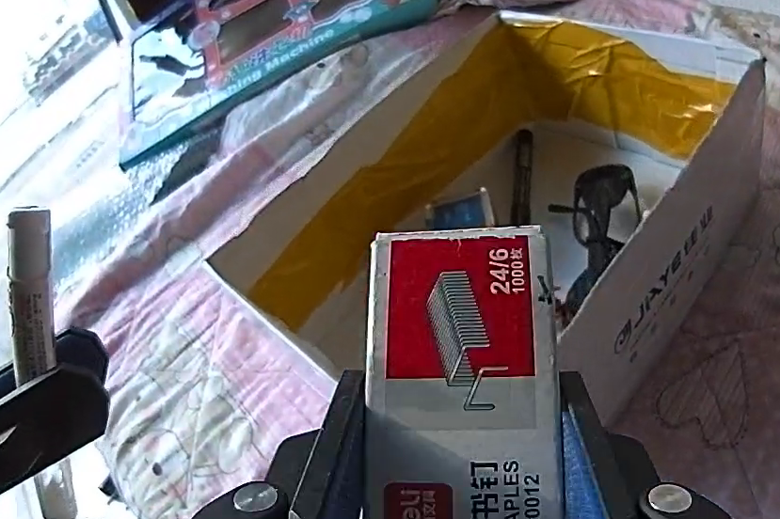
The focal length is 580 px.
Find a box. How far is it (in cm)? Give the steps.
Pixel: (460, 376)
Endpoints: (367, 407), (558, 400)
Size in the image = sqrt((558 - 367)^2 + (407 - 400)^2) = 191 px
Physical size ≈ 3.6 cm
Distance from the camera = focal length * physical size / size in the image = 580 * 3.6 / 191 = 10.9 cm
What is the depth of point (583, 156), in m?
0.477
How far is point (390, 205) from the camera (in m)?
0.439
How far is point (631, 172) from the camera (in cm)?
45.0
